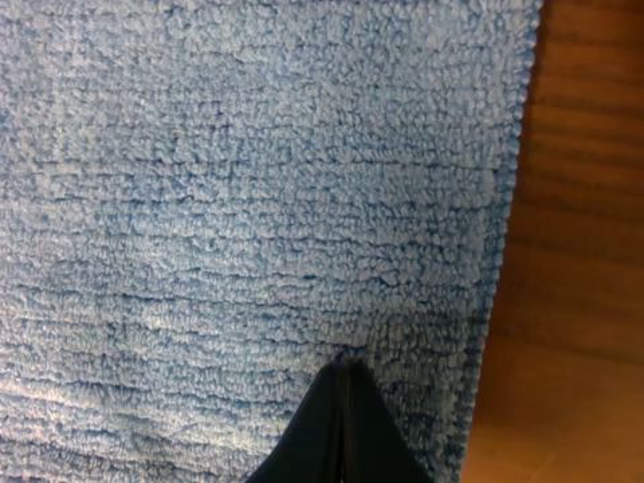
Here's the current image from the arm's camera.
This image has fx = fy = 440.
Query: What's the spatial distance between the point at (596, 161) and the point at (216, 368) (cm)? Tell me briefly.
Result: It's about 9.0 cm.
Query: How far away does the point at (290, 277) sit from the point where this was shot (cm)? Tell me briefly.
Result: Approximately 8.9 cm.
Query: What depth does the camera see the point at (216, 368) at (cm)? Tell me briefly.
Result: About 9.7 cm.
Query: Estimate the distance between the camera and the point at (596, 161). Use cm. Tell me briefly.
Result: Estimated at 8.4 cm.
Query: Order the point at (30, 389) and the point at (403, 285) by distance to the camera: which is closest? Tell me briefly.
Result: Closer: the point at (403, 285)
Query: If I'm looking through this camera, how far away is the point at (617, 169) (cm)? Tell me briefly.
Result: Maybe 8.3 cm.
